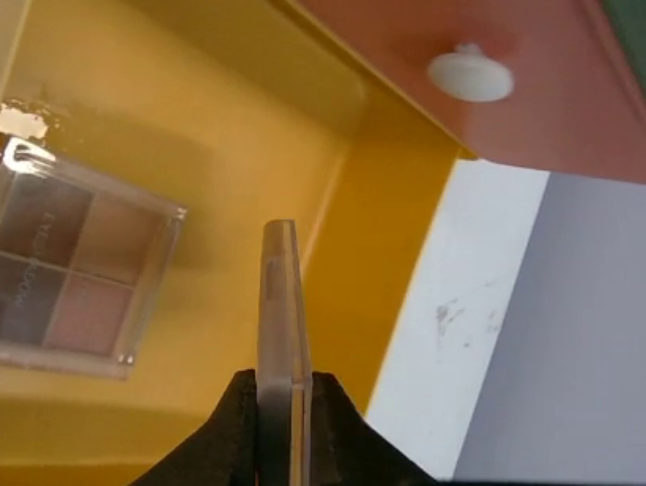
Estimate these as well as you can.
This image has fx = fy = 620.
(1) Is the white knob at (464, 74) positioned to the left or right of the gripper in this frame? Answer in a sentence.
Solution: Aligning the TCP with the white knob at (464, 74) requires a shift to the right.
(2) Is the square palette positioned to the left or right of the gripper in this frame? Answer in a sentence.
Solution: Aligning the TCP with the square palette requires a shift to the left.
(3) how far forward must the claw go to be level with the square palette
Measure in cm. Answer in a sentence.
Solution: Moving straight along its axis, the tool tip reaches the level of the square palette after 6.2 centimetres.
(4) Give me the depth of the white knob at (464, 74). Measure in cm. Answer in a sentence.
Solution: From the lens, the white knob at (464, 74) is about 15.3 centimetres away.
